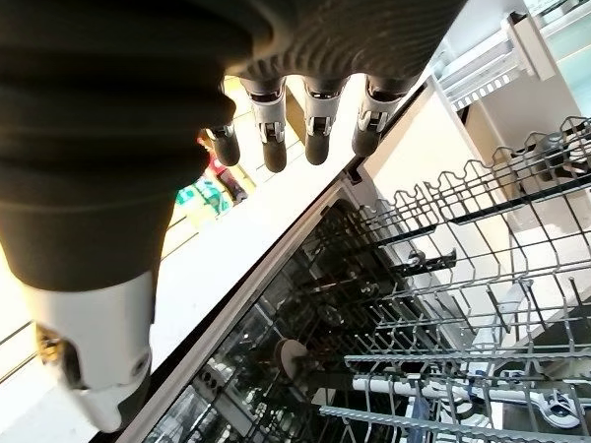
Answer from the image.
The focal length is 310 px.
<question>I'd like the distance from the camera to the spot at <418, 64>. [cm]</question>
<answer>9.2 cm.</answer>
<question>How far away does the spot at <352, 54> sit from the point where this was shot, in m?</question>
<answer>0.082 m.</answer>
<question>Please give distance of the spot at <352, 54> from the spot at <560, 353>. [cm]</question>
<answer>34.1 cm.</answer>
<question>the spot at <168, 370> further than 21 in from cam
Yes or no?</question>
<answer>No.</answer>
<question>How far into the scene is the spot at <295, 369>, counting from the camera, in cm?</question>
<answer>44.4 cm.</answer>
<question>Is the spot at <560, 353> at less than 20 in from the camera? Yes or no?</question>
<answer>Yes.</answer>
